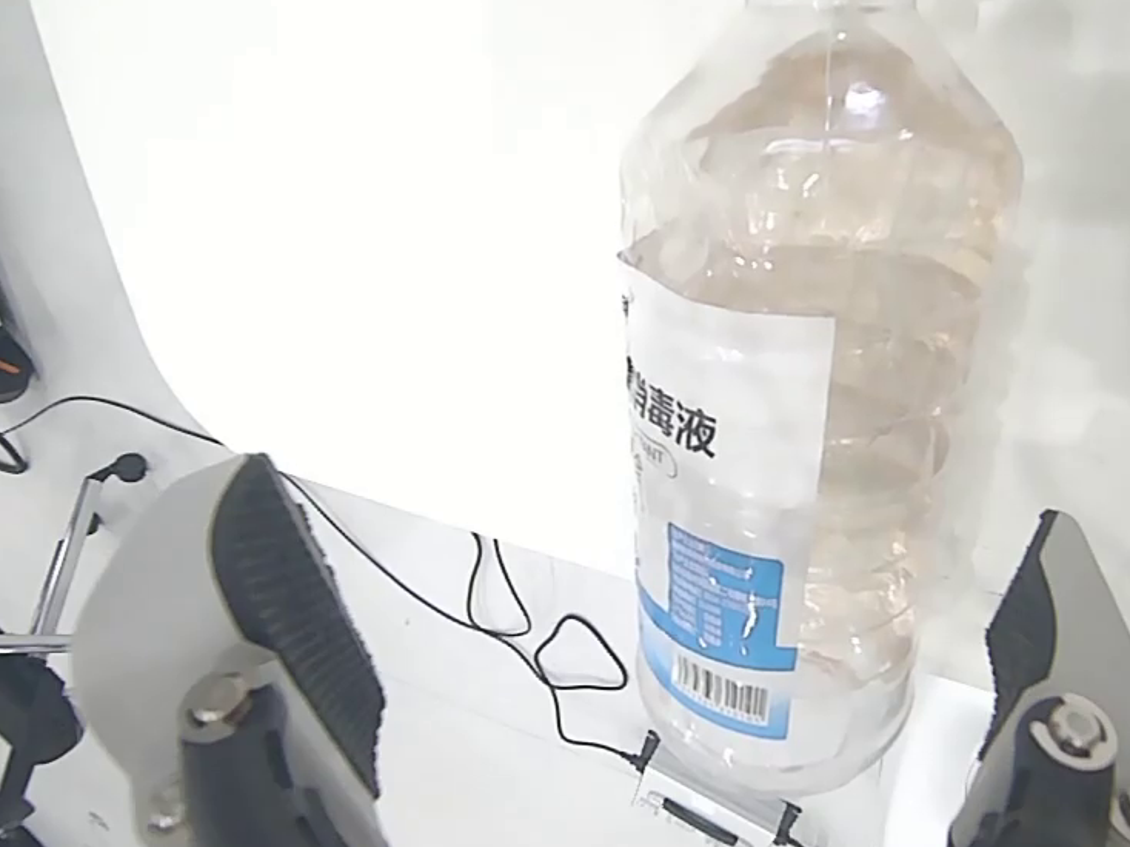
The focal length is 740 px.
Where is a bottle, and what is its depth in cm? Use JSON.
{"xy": [816, 194], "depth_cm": 9.6}
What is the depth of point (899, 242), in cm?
9.9
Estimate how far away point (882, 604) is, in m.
0.130
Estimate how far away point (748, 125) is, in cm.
9.7
